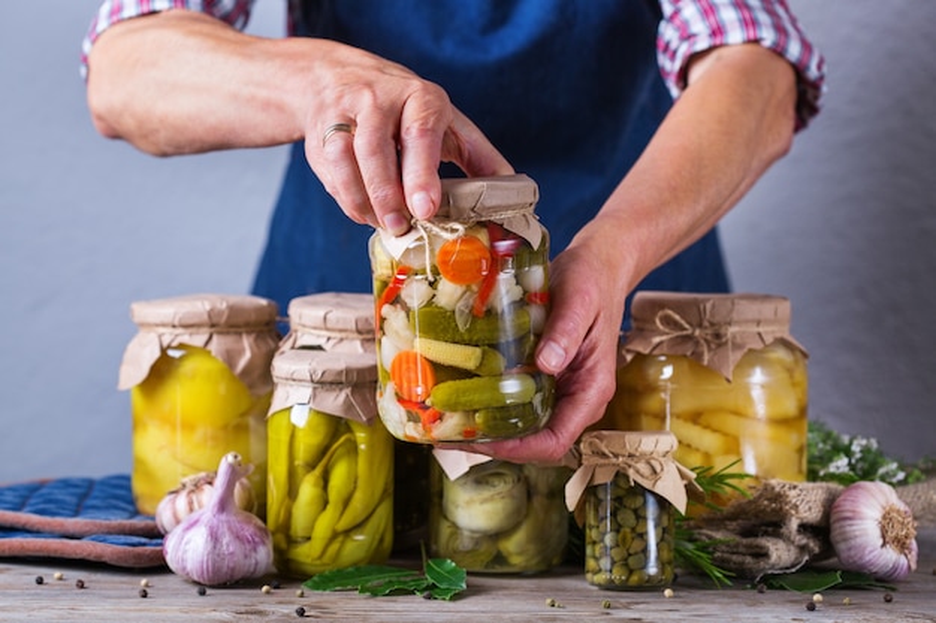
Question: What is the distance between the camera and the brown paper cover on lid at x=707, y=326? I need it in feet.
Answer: 4.8

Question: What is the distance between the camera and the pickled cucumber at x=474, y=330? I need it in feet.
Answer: 4.0

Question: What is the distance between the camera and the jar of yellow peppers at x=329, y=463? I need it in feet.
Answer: 4.5

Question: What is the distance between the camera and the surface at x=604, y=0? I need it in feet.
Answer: 5.9

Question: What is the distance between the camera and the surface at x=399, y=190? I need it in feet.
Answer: 4.1

